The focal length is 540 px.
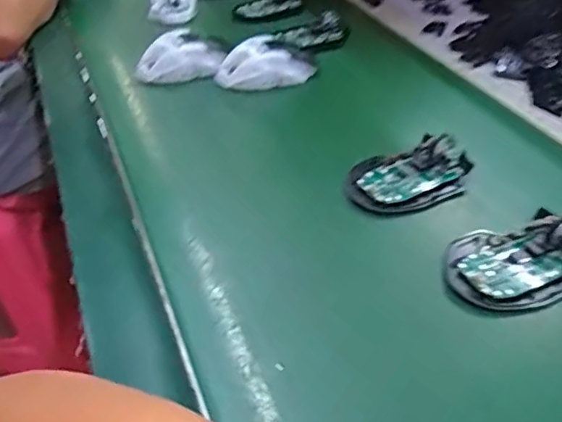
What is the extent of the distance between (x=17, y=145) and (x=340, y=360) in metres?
0.567

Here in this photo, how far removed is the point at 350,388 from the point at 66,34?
0.586 metres

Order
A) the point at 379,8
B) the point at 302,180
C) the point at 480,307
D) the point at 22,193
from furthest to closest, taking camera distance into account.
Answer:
1. the point at 22,193
2. the point at 379,8
3. the point at 302,180
4. the point at 480,307

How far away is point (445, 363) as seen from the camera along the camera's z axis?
0.687m

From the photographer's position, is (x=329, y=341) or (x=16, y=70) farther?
(x=16, y=70)

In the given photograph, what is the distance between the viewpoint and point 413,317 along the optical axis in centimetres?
69.4

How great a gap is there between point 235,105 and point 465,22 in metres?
0.343

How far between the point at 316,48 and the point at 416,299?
0.339 metres

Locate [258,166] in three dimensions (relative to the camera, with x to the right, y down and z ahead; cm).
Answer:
(-2.6, -5.3, 65.0)

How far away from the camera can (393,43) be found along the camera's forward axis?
0.678m

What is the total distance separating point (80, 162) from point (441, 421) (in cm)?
52.5

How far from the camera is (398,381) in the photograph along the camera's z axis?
2.281 ft

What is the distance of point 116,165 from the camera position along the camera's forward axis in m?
0.494

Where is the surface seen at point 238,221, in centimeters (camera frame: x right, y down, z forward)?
(-5.4, 1.3, 68.9)

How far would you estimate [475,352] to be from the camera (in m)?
0.679

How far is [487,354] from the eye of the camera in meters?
0.674

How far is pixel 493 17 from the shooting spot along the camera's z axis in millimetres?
718

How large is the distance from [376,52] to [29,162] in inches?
21.49

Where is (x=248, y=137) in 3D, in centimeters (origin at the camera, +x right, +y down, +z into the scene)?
(-3.9, -8.6, 63.7)

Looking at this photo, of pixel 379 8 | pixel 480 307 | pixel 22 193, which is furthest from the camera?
pixel 22 193

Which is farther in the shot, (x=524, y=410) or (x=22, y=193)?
(x=22, y=193)

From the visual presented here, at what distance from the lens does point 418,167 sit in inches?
18.42

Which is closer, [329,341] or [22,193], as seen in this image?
[329,341]
